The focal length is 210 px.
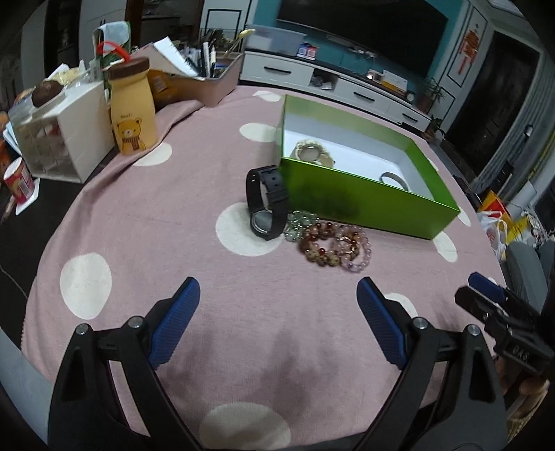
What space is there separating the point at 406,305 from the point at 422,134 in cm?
265.4

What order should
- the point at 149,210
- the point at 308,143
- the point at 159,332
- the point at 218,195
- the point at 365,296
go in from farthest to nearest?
the point at 308,143, the point at 218,195, the point at 149,210, the point at 365,296, the point at 159,332

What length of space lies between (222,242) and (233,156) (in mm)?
144

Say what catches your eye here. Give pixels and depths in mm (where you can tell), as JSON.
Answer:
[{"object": "silver bangle", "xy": [394, 178]}, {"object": "red cup", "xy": [19, 181]}, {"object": "cream watch", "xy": [309, 153], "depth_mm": 301}, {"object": "green box", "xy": [361, 194], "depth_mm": 218}, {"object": "white drawer box", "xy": [63, 135]}, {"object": "black watch", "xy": [265, 203], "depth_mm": 198}]

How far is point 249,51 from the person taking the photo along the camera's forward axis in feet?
4.38

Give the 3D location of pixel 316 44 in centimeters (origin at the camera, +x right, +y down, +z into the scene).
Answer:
(37.4, -167.8, 150.8)

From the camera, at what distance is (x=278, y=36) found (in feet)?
4.12

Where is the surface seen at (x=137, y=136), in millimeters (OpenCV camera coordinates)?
(-199, -118, 239)

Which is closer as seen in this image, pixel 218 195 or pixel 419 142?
pixel 218 195

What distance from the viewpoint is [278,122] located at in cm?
39.2

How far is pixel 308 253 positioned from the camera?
214 millimetres

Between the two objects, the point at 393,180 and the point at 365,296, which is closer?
the point at 365,296

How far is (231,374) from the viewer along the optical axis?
13.3 centimetres

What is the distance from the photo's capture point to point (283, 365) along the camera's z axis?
14.7 cm

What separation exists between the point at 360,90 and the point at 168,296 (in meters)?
2.10

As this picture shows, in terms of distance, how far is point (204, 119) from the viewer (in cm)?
34.9

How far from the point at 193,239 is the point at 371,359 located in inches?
8.42

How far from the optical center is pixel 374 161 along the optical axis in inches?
15.07
